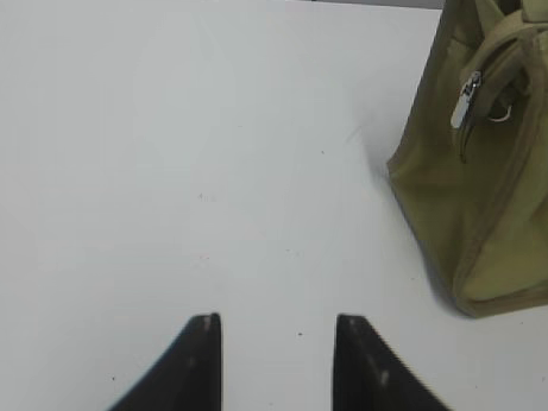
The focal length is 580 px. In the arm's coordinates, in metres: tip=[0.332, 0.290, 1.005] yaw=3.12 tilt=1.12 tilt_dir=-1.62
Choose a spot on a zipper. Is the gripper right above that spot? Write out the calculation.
Zipper: pixel (492, 55)
Where the gripper would land: below the image
Offset right in the image ≈ 0.138 m
Offset up in the image ≈ 0.250 m
Image right, in the arm's axes = (cos(yaw), sin(yaw)) = (cos(3.12), sin(3.12)) = (-1.000, 0.022)
Image up, in the arm's axes = (-sin(yaw), cos(yaw)) = (-0.022, -1.000)
Move = offset right × image right + offset up × image up = 0.138 × (-1.000, 0.022) + 0.250 × (-0.022, -1.000) = (-0.144, -0.247) m
New position = tip + move = (0.332, 0.290) + (-0.144, -0.247) = (0.188, 0.043) m
Distance to move = √((-0.144)² + (-0.247)²) = 0.286 m
Lined up (within 0.02 m)? 0.286 ≥ 0.02, so no
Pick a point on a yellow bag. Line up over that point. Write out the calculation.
Yellow bag: pixel (534, 138)
Where the gripper would land: below the image
Offset right in the image ≈ 0.157 m
Offset up in the image ≈ 0.201 m
Image right, in the arm's axes = (cos(yaw), sin(yaw)) = (cos(3.12), sin(3.12)) = (-1.000, 0.022)
Image up, in the arm's axes = (-sin(yaw), cos(yaw)) = (-0.022, -1.000)
Move = offset right × image right + offset up × image up = 0.157 × (-1.000, 0.022) + 0.201 × (-0.022, -1.000) = (-0.161, -0.198) m
New position = tip + move = (0.332, 0.290) + (-0.161, -0.198) = (0.171, 0.092) m
Distance to move = √((-0.161)² + (-0.198)²) = 0.255 m
Already lined up (within 0.02 m)? 0.255 ≥ 0.02, so no
